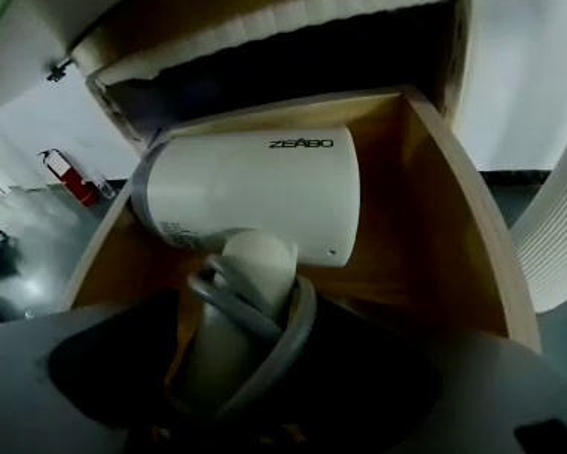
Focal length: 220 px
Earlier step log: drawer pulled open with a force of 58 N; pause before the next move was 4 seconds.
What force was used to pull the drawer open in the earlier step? 58 N
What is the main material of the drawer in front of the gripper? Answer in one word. Wood
Am I right that pixel 70,252 is closer to the camera than pixel 220,381, or not? Answer yes or no. No
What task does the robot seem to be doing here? It seems to be putting a hair dryer into an open wooden drawer or taking it out.
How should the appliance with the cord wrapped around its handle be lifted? Grip it firmly around the handle and the wrapped cord so the cord doesn't come loose and snag.
